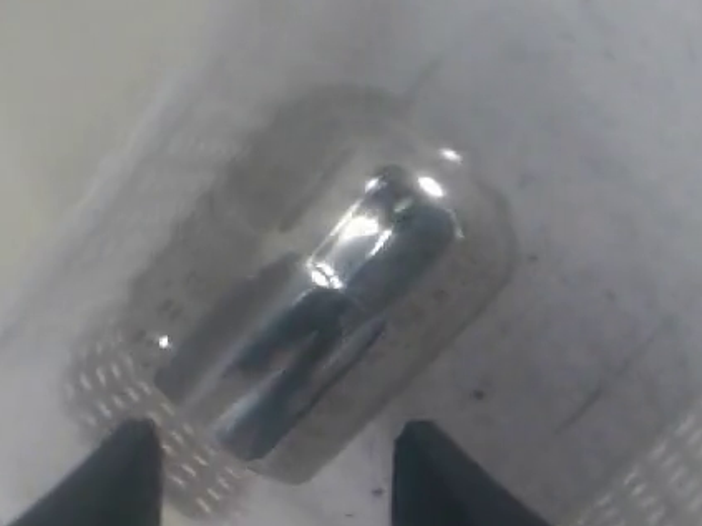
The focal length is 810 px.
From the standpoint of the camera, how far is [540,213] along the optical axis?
24.5cm

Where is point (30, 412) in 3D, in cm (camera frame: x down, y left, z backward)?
(5.1, 11.0, -27.2)

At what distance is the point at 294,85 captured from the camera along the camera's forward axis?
9.93 inches

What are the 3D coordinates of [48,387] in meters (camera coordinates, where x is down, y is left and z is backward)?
(0.042, 0.103, -0.270)

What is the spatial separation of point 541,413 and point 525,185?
0.07 m

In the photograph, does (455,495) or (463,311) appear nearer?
(455,495)

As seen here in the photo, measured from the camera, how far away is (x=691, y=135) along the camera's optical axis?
0.24 metres

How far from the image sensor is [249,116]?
25.5 cm

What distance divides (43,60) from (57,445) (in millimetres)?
129

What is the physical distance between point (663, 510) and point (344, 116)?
0.15 meters

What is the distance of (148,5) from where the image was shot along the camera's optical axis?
0.26 metres

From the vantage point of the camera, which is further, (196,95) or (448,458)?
(196,95)

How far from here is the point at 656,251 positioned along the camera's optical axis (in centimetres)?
24.1

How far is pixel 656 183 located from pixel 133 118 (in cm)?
15.9

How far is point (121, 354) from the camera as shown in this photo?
26.6 centimetres

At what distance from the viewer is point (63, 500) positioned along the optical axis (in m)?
0.09

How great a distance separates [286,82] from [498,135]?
0.07 meters

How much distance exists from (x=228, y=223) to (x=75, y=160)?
0.06 metres

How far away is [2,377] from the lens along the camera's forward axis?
27.3 cm

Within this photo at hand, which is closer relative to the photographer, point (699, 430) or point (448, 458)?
point (448, 458)

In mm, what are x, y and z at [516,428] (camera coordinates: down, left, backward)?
(50, -49, -249)
